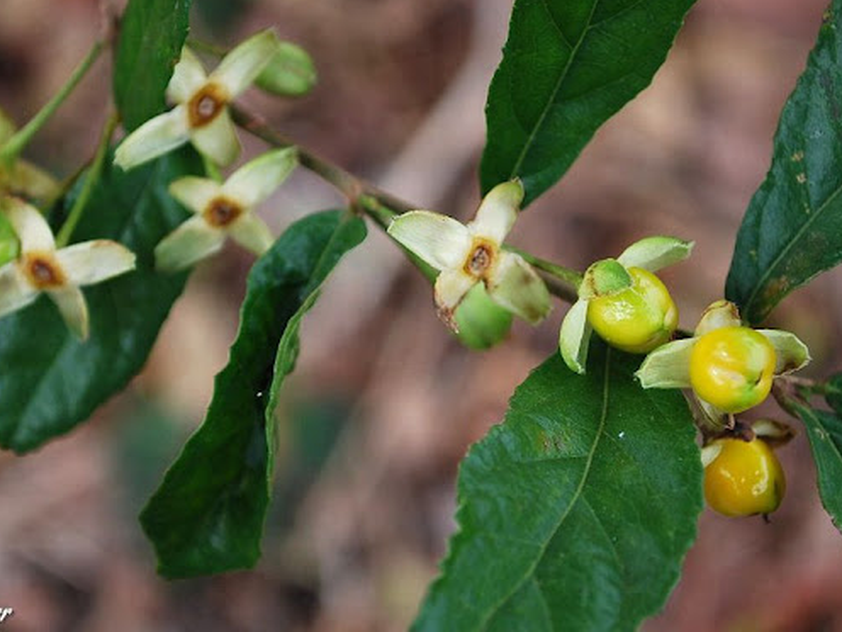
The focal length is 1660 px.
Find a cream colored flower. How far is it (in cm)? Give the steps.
Position in the image: (201, 106)
Edges: (121, 167), (277, 36)
Apparent size = √((277 - 121)² + (167 - 36)²) = 204 px
Real size ≈ 1.6 cm
Distance from the camera = focal length × real size / apparent size = 1660 × 1.6 / 204 = 13.0 cm
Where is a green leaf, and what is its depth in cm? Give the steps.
Position in the image: (243, 411)
Edges: (182, 575), (321, 214)
Apparent size = √((321 - 182)² + (575 - 214)²) = 387 px
Real size ≈ 2.8 cm
Distance from the camera = focal length × real size / apparent size = 1660 × 2.8 / 387 = 12.0 cm
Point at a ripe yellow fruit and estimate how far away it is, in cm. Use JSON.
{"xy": [635, 315], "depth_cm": 11.2}
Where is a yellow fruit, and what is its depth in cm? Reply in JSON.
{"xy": [732, 367], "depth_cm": 10.9}
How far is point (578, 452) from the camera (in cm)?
11.2
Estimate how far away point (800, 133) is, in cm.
12.2
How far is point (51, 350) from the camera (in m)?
0.137
